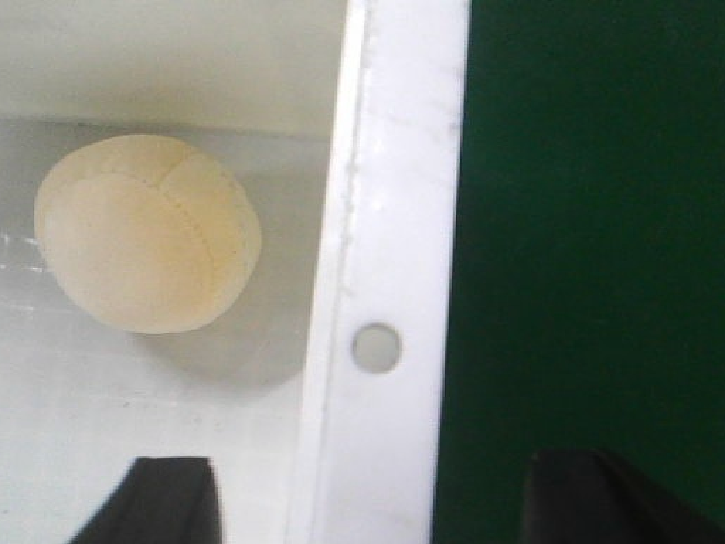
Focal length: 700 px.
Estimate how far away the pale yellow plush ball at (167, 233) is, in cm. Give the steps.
Real size ≈ 8.4 cm
Opposite edges: (36, 233), (259, 233)
Apparent size = 259 - 36 = 223 px
Distance from the camera = focal length · real size / apparent size = 700 · 8.4 / 223 = 26.4 cm
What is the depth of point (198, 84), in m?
0.287
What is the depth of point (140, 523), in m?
0.091
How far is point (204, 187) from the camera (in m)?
0.270
